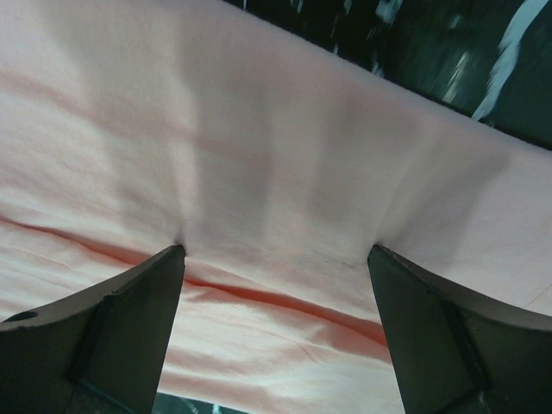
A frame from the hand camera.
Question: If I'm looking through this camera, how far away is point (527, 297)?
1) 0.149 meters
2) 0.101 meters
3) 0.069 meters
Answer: 1) 0.149 meters

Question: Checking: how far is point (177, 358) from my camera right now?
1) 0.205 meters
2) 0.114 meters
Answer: 1) 0.205 meters

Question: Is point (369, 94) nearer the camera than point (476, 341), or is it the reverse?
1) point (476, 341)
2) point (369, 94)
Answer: 1) point (476, 341)

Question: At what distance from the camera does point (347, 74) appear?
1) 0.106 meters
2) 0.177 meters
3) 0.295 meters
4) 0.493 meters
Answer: 1) 0.106 meters

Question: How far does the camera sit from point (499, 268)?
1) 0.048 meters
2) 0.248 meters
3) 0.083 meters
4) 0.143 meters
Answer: 4) 0.143 meters

